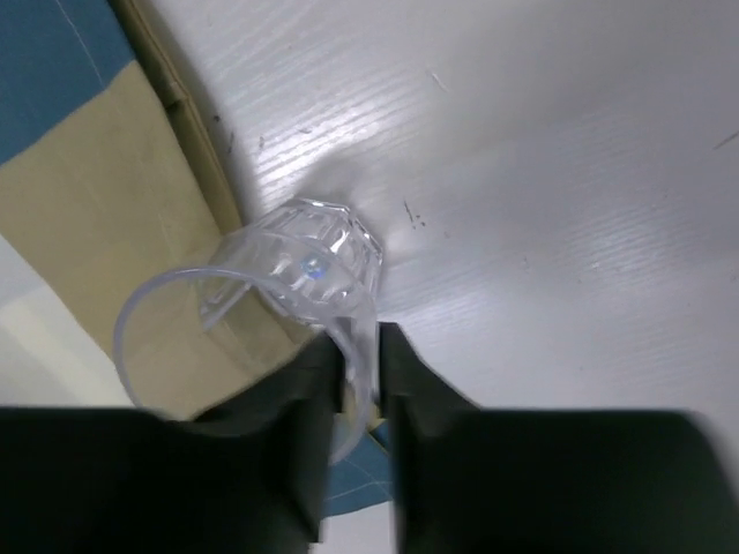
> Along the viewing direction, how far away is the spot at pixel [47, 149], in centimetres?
20.7 centimetres
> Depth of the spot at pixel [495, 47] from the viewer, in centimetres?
16.1 centimetres
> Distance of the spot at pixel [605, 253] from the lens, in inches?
7.4 inches
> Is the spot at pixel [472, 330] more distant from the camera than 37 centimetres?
No
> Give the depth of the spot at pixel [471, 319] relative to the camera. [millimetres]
214 millimetres
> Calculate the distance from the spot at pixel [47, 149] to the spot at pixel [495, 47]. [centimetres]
20.2 centimetres
